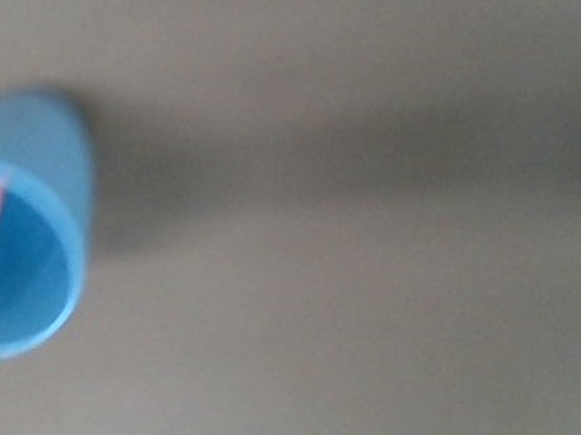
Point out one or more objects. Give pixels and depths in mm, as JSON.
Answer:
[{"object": "blue cup", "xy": [28, 277], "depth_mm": 316}]

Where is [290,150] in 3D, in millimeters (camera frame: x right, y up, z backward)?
(-1, 30, -373)

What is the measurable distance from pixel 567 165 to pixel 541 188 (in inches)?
0.59

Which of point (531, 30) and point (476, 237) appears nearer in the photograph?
point (531, 30)

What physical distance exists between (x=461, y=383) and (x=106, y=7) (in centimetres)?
26.6

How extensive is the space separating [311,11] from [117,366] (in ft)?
0.68

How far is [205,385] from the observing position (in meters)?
0.43

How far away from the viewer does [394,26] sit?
0.35 meters

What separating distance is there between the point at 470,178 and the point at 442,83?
4.9cm

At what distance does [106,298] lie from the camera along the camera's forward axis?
402mm

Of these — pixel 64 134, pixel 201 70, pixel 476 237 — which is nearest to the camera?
pixel 64 134

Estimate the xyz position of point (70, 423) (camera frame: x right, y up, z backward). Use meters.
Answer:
(-0.121, -0.114, -0.440)

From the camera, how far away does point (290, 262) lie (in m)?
0.40

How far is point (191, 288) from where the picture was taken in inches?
15.91

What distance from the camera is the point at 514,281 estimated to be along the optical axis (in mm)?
419

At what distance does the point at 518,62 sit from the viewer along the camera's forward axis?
36.4 centimetres

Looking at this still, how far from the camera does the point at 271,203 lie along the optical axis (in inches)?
15.18

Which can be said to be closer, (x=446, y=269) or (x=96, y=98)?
(x=96, y=98)
